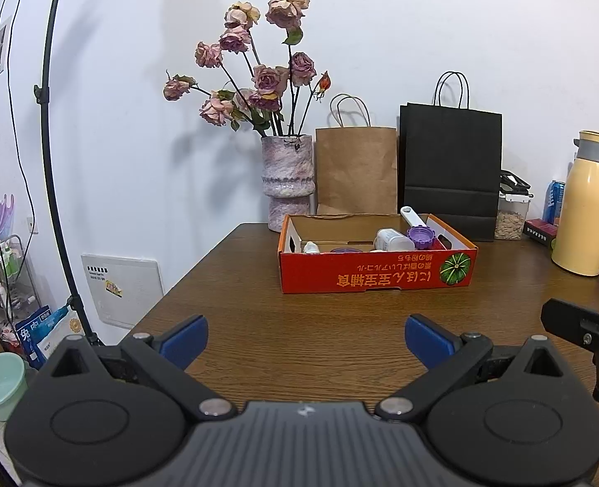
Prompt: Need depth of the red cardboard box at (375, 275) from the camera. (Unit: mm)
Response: 470 mm

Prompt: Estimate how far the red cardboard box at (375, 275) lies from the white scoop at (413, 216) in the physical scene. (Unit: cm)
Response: 23.1 cm

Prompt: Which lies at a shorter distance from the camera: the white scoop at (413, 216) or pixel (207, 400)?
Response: pixel (207, 400)

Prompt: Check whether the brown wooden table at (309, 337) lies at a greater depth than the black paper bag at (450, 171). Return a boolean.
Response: false

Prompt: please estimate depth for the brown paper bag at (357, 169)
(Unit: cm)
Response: 74.0 cm

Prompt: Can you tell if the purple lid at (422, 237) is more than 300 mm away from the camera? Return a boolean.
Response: true

